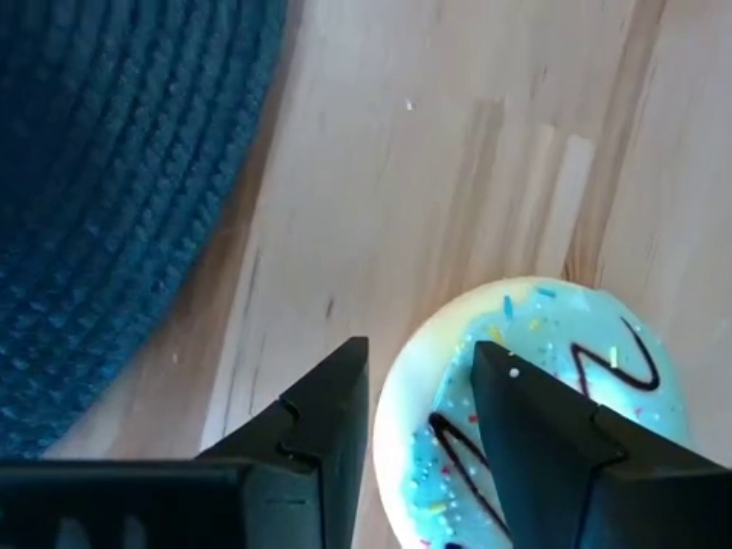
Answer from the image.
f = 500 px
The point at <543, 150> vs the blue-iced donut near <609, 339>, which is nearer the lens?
That's the blue-iced donut near <609, 339>.

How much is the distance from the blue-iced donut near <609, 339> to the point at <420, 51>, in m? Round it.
0.08 m or so.

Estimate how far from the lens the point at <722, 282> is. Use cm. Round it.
Its depth is about 16 cm.

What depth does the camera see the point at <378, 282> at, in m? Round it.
Roughly 0.13 m.

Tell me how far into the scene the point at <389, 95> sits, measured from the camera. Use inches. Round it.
I'd estimate 5 in.

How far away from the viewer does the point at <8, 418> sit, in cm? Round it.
The point at <8, 418> sits about 11 cm away.

